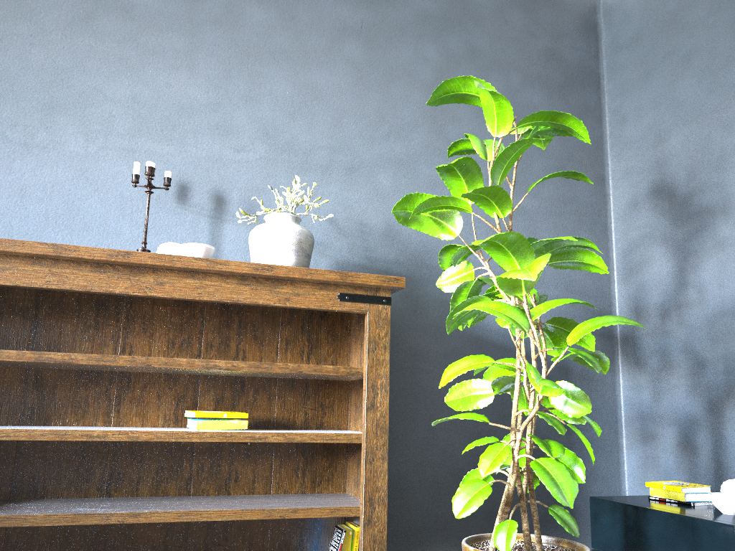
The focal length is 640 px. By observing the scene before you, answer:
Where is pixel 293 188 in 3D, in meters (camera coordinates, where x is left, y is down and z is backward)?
(0.29, -0.38, -2.50)

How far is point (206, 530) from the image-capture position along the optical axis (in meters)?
2.33

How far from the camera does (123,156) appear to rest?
8.24 ft

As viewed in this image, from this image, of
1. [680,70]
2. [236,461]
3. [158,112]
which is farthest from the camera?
[680,70]

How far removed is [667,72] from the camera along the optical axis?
298 cm

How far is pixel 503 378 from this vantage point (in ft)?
6.84

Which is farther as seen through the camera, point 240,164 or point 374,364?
point 240,164

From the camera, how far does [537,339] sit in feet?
6.04

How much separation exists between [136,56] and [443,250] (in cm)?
149

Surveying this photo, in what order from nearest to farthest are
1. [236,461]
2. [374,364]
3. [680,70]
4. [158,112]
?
[374,364] → [236,461] → [158,112] → [680,70]

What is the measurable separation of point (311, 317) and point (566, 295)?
1.29 m

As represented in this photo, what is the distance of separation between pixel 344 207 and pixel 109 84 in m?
1.07

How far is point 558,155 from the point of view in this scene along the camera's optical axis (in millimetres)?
3223

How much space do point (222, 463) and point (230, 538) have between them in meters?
0.27

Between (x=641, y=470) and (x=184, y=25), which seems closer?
(x=184, y=25)

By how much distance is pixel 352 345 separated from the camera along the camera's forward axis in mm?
2615

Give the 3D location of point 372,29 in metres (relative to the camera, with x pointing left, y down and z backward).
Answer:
(-0.02, -1.21, -2.99)

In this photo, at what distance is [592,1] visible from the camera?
3489 mm

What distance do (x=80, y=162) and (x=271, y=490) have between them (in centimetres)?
146

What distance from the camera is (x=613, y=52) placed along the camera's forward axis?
336 cm

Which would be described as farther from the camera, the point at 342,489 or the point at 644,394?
the point at 644,394

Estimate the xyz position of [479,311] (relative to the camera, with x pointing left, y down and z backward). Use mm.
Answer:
(-382, 89, -2178)

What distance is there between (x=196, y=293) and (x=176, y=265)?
0.12 m
